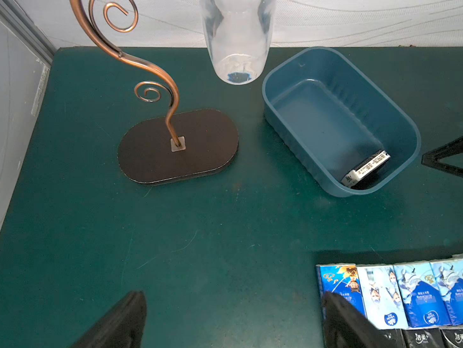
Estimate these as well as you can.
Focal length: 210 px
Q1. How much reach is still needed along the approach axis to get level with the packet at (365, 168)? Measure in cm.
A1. roughly 24.3 centimeters

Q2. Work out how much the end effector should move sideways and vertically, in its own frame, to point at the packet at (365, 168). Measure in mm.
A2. right by 204 millimeters; down by 40 millimeters

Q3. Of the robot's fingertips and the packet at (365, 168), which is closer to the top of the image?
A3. the packet at (365, 168)

